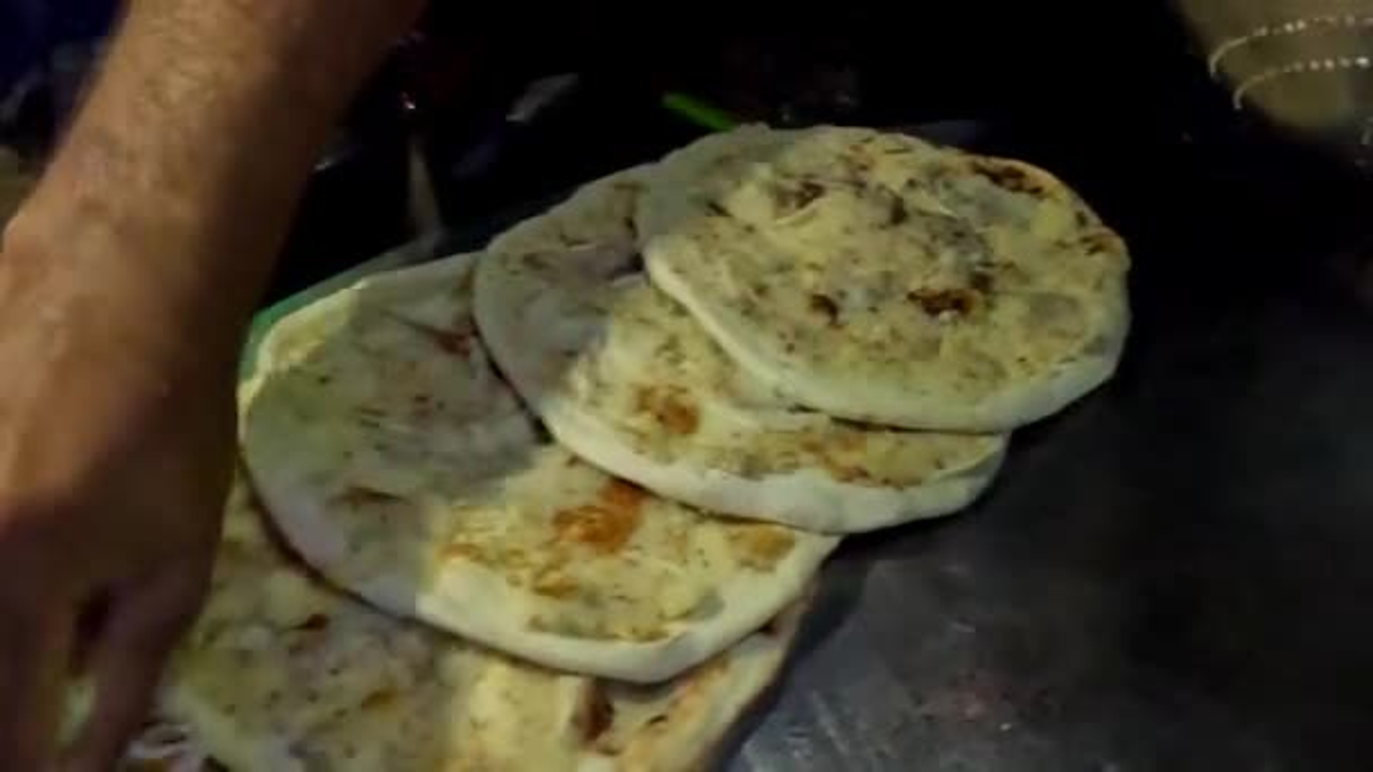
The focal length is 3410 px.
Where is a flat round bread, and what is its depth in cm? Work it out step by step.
Pixel: (491, 495)
Opposite edges: (260, 360), (739, 639)
Size in pixels = √((739 − 260)² + (639 − 360)²) = 554 px
Real size ≈ 18.0 cm
Distance from the camera = focal length × real size / size in pixels = 3410 × 18.0 / 554 = 110.8 cm
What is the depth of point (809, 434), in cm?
114.9
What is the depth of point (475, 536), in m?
1.093
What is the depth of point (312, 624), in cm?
107.3
